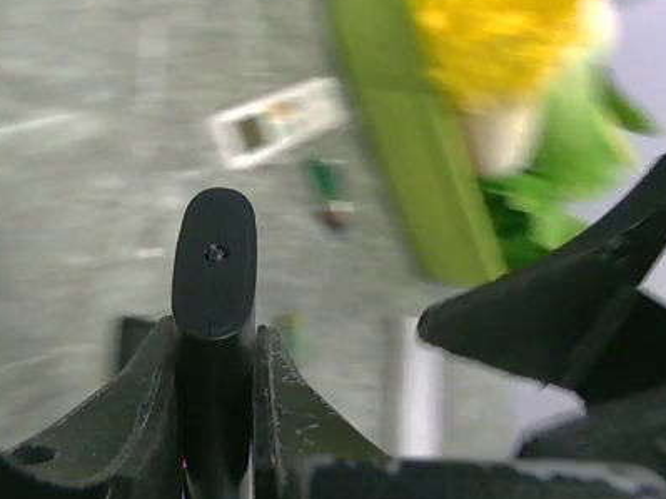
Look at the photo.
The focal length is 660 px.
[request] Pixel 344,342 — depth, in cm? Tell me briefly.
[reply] Pixel 344,342 sits 49.3 centimeters from the camera.
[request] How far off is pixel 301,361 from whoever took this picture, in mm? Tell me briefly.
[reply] Relative to the camera, pixel 301,361 sits at a depth of 438 millimeters.
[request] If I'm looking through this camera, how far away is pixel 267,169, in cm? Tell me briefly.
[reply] The z-distance from the camera to pixel 267,169 is 44.0 centimeters.
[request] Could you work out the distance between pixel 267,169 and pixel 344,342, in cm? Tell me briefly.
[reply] In the real scene, pixel 267,169 and pixel 344,342 are separated by 14.4 centimeters, point to point.
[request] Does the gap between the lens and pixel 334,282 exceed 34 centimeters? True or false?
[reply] true
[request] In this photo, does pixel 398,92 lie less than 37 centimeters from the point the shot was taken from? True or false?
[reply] false
